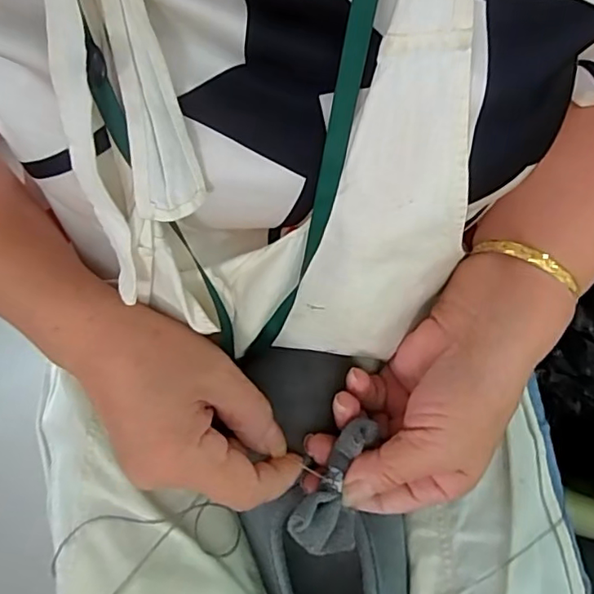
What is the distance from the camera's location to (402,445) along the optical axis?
289 mm

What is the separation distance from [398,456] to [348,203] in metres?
0.140

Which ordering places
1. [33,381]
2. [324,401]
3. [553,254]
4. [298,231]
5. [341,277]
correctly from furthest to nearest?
1. [33,381]
2. [324,401]
3. [553,254]
4. [341,277]
5. [298,231]

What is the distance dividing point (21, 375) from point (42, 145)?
778 millimetres

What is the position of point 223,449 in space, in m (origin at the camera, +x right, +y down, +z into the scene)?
(-0.035, 0.071, 0.274)

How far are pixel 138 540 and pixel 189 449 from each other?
0.342ft

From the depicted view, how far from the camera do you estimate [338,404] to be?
0.302 m

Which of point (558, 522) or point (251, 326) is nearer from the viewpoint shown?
point (251, 326)

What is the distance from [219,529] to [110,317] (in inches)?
5.69

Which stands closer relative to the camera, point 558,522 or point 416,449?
point 416,449

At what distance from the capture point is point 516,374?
282mm

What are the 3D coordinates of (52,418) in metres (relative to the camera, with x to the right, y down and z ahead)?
(-0.177, 0.086, 0.407)

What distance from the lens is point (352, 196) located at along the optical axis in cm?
21.5

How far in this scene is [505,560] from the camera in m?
0.332

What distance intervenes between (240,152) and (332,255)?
0.066m

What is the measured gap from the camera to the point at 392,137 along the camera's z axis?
0.193m

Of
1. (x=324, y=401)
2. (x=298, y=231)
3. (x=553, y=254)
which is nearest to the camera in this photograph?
(x=298, y=231)

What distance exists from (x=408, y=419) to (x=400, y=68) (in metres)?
0.183

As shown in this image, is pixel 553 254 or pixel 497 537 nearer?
pixel 553 254

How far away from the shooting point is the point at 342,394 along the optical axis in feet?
0.999

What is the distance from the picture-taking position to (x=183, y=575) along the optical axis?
0.317m

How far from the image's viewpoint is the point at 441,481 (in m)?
0.299

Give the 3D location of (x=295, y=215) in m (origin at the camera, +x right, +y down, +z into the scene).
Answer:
(-0.001, -0.035, 0.227)
